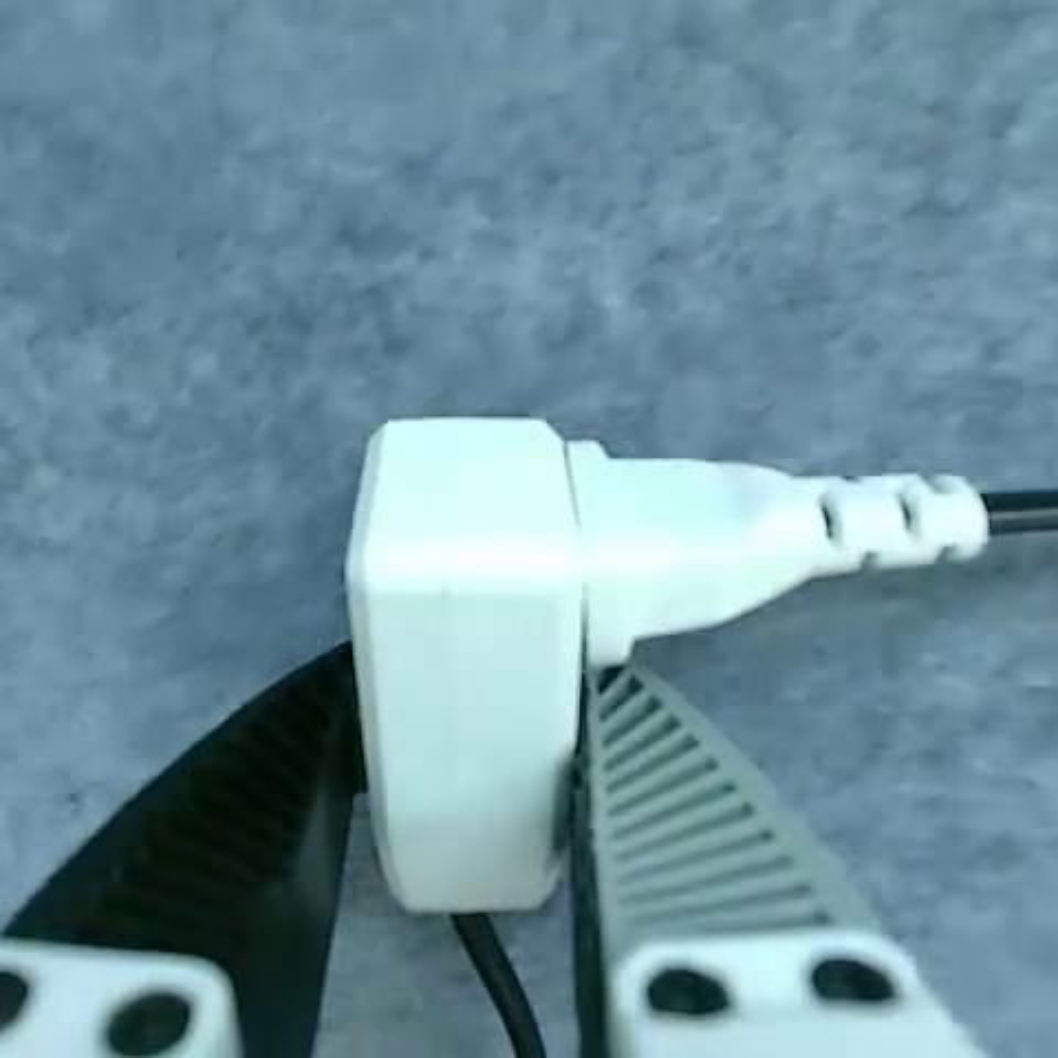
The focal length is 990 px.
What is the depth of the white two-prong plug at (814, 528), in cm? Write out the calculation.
True span: about 3.9 cm
Edges: (582, 553), (986, 511)
Span in the image = sqrt((986 - 582)^2 + (553 - 511)^2) = 406 px
Depth = focal length * true span / span in the image = 990 * 3.9 / 406 = 9.5 cm
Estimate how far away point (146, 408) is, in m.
0.122
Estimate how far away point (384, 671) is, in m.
0.096
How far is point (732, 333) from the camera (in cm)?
10.6
